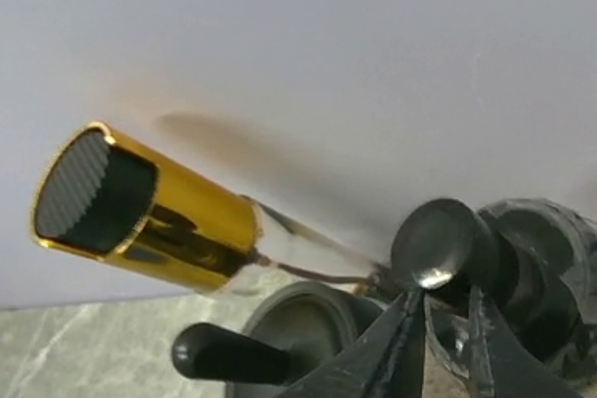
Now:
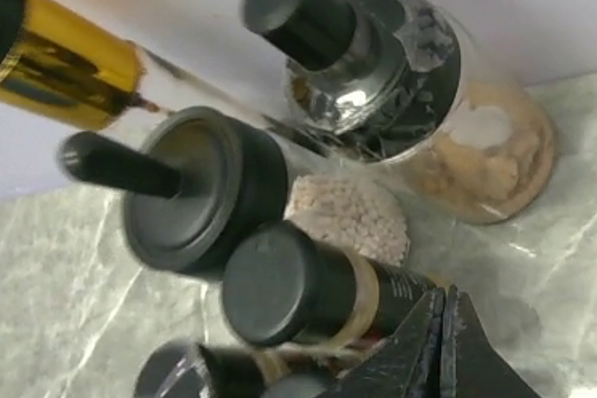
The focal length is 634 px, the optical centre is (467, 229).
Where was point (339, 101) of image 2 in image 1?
hidden
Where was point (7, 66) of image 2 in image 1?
[131, 237]
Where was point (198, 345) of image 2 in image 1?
out of view
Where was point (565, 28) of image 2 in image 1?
out of view
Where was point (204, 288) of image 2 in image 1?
out of view
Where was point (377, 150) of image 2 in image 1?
hidden
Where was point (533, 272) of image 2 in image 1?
out of view
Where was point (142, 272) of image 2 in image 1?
out of view
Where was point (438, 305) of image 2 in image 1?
on the gripper
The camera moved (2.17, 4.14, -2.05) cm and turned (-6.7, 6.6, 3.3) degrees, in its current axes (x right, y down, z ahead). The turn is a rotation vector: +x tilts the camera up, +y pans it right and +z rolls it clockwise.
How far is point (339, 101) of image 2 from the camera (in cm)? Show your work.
Match in image 1: hidden, so can't triangulate
Estimated depth ≈ 19.6 cm
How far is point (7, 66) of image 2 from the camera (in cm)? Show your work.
Match in image 1: (131, 237)
Lens distortion: too large to triangulate
Estimated depth ≈ 20.9 cm
